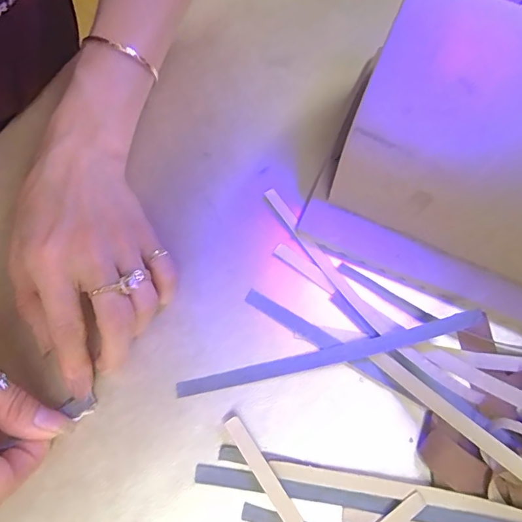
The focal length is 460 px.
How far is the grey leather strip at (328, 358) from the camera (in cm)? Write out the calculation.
Edge pixels: (177, 394), (481, 319)
Physical size ≈ 17.5 cm
Size in the image = sqrt((481 - 177)^2 + (394 - 319)^2) = 313 px
Depth = focal length * physical size / size in the image = 460 * 17.5 / 313 = 25.7 cm
